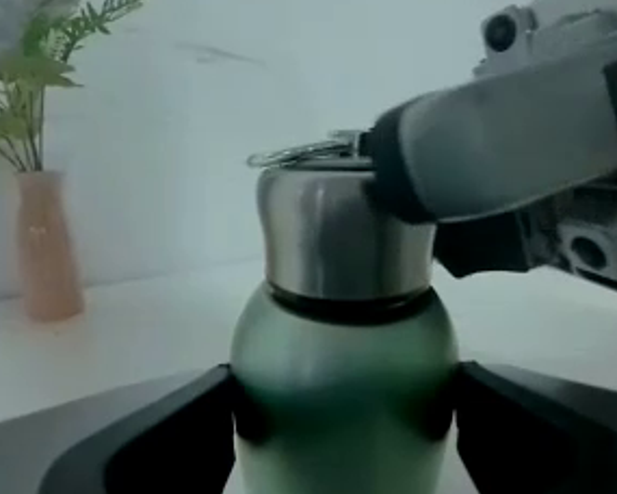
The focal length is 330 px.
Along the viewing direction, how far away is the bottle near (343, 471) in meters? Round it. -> It's about 0.10 metres away.
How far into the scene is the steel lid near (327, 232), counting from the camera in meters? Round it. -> Depth: 0.08 metres.
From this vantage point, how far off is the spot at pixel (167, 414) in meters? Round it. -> About 0.08 metres from the camera.
